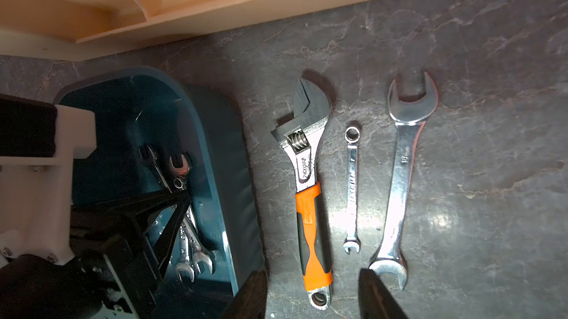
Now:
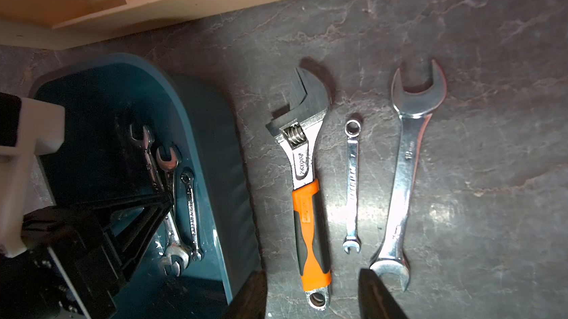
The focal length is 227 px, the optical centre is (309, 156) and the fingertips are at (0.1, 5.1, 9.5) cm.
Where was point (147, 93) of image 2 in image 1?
[161, 102]
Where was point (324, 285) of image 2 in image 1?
[325, 285]
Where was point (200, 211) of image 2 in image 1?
[208, 215]
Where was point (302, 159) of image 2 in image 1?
[304, 164]
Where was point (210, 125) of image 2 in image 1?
[220, 131]
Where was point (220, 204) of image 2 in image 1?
[228, 207]
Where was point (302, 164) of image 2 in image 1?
[305, 168]
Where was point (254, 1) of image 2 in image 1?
[261, 18]
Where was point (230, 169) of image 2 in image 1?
[237, 173]
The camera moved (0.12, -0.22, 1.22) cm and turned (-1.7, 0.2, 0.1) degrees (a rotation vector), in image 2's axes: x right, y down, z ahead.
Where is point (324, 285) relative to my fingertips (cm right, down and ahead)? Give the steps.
Same point in image 1: (325, 285)
Lens distortion: small
With the camera's turn undone = (325, 285) rotated by (1.7, -0.2, -0.1) degrees = (324, 276)
Parallax in y = 276 - 285 = -9 px, too small to triangulate
Depth ≈ 20.5 cm
Right of the camera ≈ 1.3 cm
Down from the camera ≈ 10.9 cm
From the fingertips = (right, down, depth) - fingertips = (1.3, 10.9, 20.5) - (0.1, 5.1, 9.5) = (1.2, 5.8, 11.0) cm
Is that point where the fingertips would close? no
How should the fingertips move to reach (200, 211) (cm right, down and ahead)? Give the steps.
Same point in image 1: (208, 215)
Lens distortion: small
With the camera's turn undone = (208, 215) rotated by (1.7, -0.2, -0.1) degrees = (208, 208)
Parallax in x = 208 - 200 = 8 px, too small to triangulate
Depth ≈ 24.1 cm
Right of the camera ≈ -11.6 cm
Down from the camera ≈ 5.5 cm
From the fingertips = (right, down, depth) - fingertips = (-11.6, 5.5, 24.1) - (0.1, 5.1, 9.5) = (-11.7, 0.4, 14.6) cm
Is that point where the fingertips would close? no
